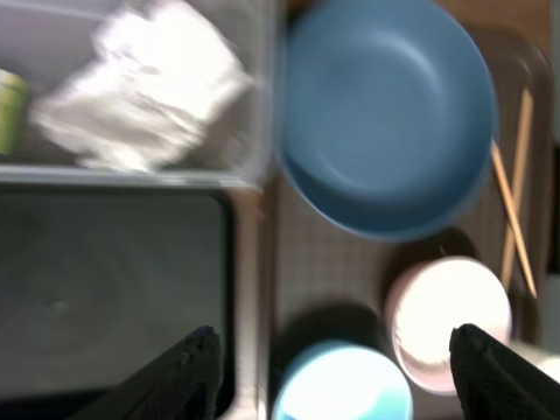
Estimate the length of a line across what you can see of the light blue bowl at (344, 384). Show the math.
True size ≈ 10.3 cm
Edge pixels: (286, 380), (405, 380)
Apparent size = 405 - 286 = 119 px
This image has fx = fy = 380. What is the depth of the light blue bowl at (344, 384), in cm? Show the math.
Distance = focal length × true size / apparent size = 380 × 10.3 / 119 = 32.9 cm
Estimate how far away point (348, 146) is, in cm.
34.7
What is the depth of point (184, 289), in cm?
31.4
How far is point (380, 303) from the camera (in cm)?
36.7
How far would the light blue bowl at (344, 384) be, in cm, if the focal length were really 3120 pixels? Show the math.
Distance = focal length × true size / apparent size = 3120 × 10.3 / 119 = 270.1 cm
